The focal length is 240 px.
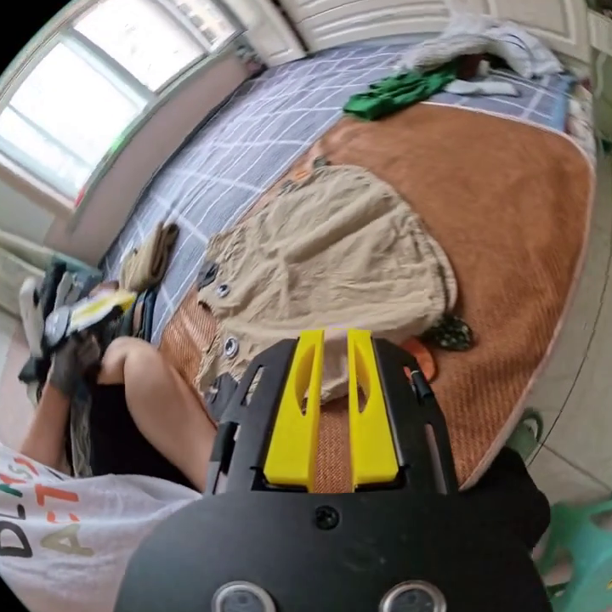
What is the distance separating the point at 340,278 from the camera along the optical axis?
455 mm

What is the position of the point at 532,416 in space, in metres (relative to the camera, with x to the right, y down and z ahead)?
(0.899, 0.423, 0.603)

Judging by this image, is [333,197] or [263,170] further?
[263,170]

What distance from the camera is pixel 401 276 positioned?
395mm

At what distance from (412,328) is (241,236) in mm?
573

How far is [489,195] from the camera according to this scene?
0.38 meters

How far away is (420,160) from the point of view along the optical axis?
50.5 cm

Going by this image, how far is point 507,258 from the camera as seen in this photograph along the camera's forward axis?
0.32m

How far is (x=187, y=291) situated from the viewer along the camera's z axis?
760 mm

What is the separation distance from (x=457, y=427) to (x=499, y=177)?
0.53 metres

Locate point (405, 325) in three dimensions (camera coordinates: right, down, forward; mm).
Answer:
(150, 27, 340)

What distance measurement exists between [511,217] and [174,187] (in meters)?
1.81

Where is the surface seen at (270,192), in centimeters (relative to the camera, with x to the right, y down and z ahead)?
(-12.3, -37.2, 75.3)

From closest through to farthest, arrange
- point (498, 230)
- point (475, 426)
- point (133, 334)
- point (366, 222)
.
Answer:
1. point (475, 426)
2. point (498, 230)
3. point (366, 222)
4. point (133, 334)

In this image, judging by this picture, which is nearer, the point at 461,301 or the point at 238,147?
the point at 461,301

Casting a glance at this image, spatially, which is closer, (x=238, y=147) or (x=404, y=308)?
(x=404, y=308)

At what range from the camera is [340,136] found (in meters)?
0.71

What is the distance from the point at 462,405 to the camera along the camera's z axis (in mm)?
274

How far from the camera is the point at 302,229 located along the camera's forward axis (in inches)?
22.60

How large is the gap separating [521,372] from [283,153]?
99.6 cm

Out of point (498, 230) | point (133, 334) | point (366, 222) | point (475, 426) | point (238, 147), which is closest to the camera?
point (475, 426)

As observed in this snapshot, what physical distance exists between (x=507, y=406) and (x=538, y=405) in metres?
0.78

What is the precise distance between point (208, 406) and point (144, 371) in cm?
17.9
